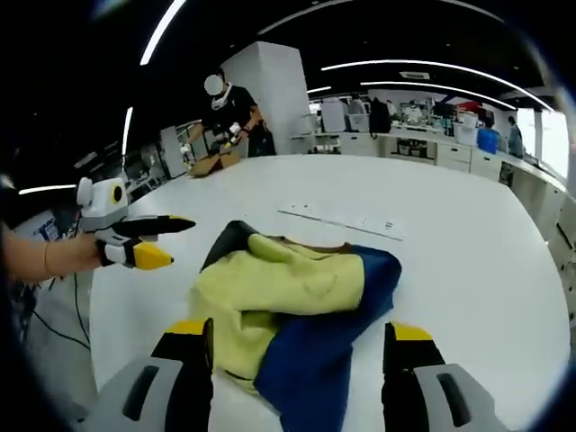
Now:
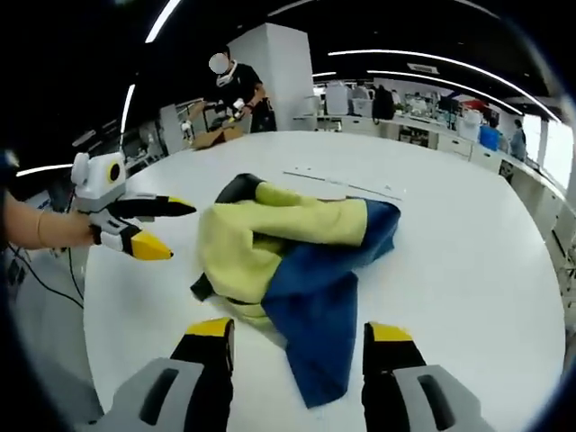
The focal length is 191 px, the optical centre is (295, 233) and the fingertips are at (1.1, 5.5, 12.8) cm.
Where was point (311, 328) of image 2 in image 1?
[303, 403]
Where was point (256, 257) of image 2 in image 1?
[249, 338]
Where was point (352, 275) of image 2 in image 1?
[347, 347]
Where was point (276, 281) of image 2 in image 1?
[269, 361]
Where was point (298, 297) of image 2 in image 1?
[290, 376]
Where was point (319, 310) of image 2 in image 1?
[310, 387]
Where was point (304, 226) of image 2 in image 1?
[297, 298]
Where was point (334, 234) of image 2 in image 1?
[329, 303]
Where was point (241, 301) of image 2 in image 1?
[235, 374]
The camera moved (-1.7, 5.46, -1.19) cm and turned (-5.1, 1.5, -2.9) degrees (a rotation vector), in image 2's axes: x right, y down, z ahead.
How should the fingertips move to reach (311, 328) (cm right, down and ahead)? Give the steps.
Same point in image 1: (303, 403)
Lens distortion: too large to triangulate
Depth by eye ≈ 13.3 cm
Right of the camera ≈ 1.3 cm
Down from the camera ≈ 7.3 cm
Offset = (right, down, depth) − fingertips = (1.3, 7.3, 13.3) − (1.1, 5.5, 12.8) = (0.2, 1.8, 0.5) cm
If I closed now, would that point be between the fingertips? maybe
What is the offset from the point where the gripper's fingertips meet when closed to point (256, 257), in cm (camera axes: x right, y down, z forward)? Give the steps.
Same point in image 1: (249, 338)
Lens distortion: too large to triangulate
Depth by eye ≈ 16.7 cm
Right of the camera = (x − centre x) × depth ÷ focal length = (256 − 295) × 16.7 ÷ 191 = -3.4 cm
Down from the camera = (y − centre y) × depth ÷ focal length = (257 − 233) × 16.7 ÷ 191 = 2.1 cm
Offset = (right, down, depth) − fingertips = (-3.4, 2.1, 16.7) − (1.1, 5.5, 12.8) = (-4.5, -3.4, 3.9) cm
If I closed now, would that point be between the fingertips? no
